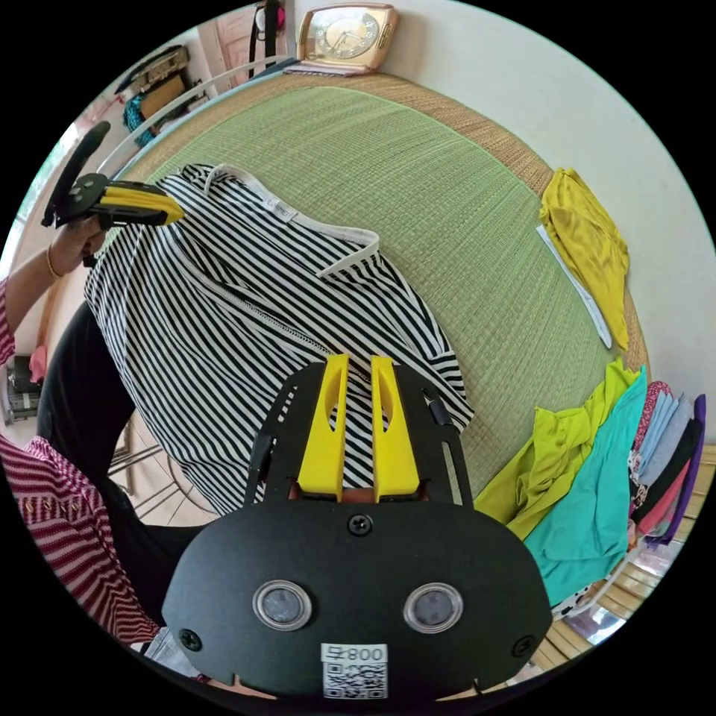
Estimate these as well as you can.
I'd like the distance from the camera to the point at (497, 469). Report lengths in m. A rough figure will do.
0.20 m
How far is the point at (537, 324) from me, looking through this camera? Report lengths in m. A rough figure will do.
0.22 m
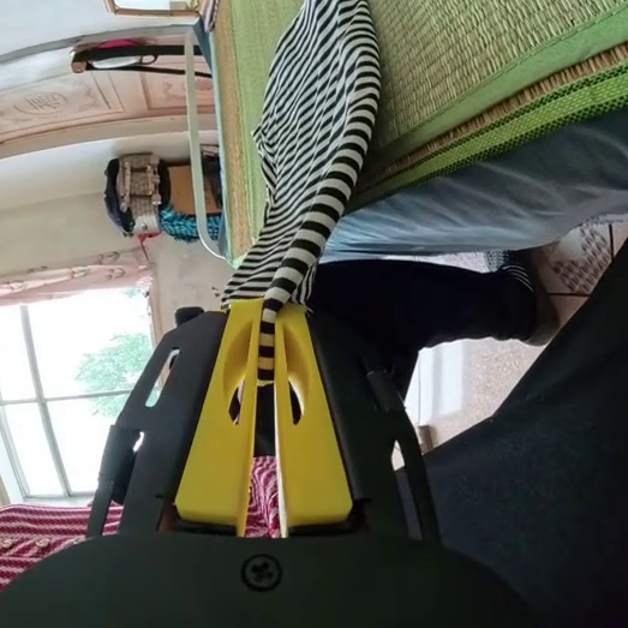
I'd like the distance from the camera to the point at (234, 454). Report lengths in m. A rough figure will do.
0.07 m
How far is the point at (65, 113) from me, looking through this camera? Report lengths in m. A rough figure will do.
1.25 m
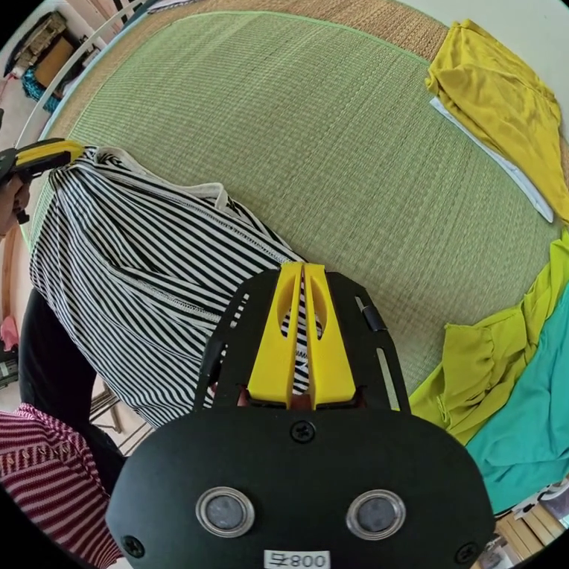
I'd like the distance from the camera to the point at (167, 387). Report lengths in m. A rough figure will do.
0.22 m
How far is the point at (143, 394) from me, looking through this camera? Report lengths in m. A rough figure will do.
0.22 m
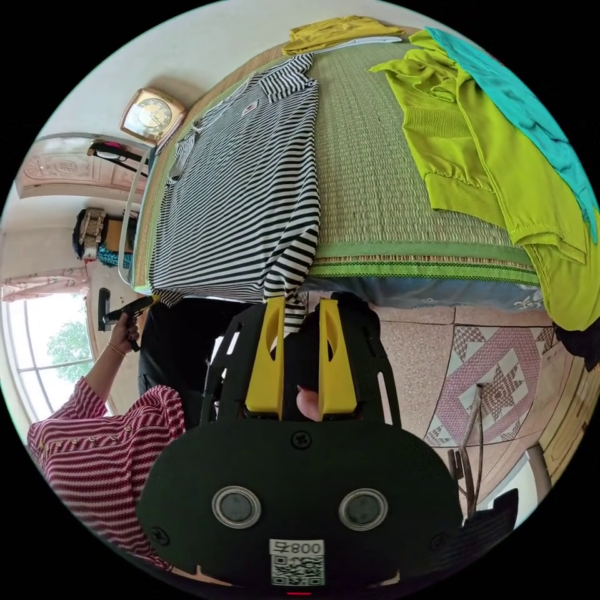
I'd like the distance from the camera to the point at (442, 329). Report lengths in m. A rough figure will do.
0.50 m
How far is the point at (262, 269) from me, looking through this camera? Report lengths in m. A rough figure will do.
0.19 m
